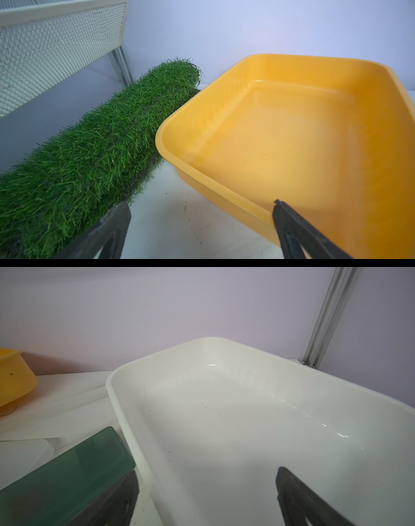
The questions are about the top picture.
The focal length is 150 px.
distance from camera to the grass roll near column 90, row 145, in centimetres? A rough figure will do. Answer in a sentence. The camera sees the grass roll near column 90, row 145 at a depth of 16 centimetres.
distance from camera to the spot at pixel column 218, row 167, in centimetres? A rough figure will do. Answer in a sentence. The camera sees the spot at pixel column 218, row 167 at a depth of 22 centimetres.
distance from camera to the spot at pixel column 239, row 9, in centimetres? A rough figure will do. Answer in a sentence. The camera sees the spot at pixel column 239, row 9 at a depth of 32 centimetres.
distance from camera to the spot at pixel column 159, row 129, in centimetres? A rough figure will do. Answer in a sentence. The camera sees the spot at pixel column 159, row 129 at a depth of 18 centimetres.
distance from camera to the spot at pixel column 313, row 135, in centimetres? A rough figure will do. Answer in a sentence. The camera sees the spot at pixel column 313, row 135 at a depth of 25 centimetres.
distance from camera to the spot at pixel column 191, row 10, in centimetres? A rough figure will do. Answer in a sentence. The camera sees the spot at pixel column 191, row 10 at a depth of 33 centimetres.
